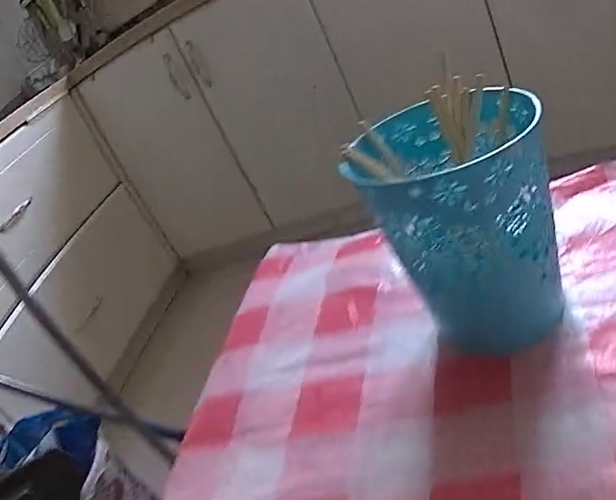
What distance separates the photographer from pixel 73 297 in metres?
1.360

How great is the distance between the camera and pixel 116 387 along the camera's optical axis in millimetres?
1426

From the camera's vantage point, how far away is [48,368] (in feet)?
4.036

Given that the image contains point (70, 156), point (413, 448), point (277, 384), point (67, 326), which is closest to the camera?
point (413, 448)

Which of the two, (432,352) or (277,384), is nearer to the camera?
(432,352)

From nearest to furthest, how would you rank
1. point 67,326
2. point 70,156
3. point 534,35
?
point 534,35 → point 67,326 → point 70,156

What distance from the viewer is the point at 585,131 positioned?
1.179 m

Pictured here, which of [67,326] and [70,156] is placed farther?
[70,156]

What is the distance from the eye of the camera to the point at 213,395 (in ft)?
1.567

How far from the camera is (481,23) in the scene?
111.2 cm

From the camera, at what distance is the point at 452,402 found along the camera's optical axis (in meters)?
0.352

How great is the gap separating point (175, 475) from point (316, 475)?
0.136m

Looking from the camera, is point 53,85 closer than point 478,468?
No

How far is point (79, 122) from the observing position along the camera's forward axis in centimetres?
149.1

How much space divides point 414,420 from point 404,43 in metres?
1.032

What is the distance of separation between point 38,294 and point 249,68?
74.1 cm

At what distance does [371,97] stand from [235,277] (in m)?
0.660

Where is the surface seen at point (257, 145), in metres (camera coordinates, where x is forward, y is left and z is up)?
(1.456, 0.143, 0.277)

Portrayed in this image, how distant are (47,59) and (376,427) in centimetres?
200.1

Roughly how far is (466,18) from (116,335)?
3.869ft

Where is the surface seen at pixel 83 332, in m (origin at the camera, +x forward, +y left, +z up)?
(1.364, 0.601, -0.185)

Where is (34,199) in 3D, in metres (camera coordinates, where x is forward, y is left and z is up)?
(1.315, 0.719, 0.158)

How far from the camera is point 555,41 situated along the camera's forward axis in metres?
1.080
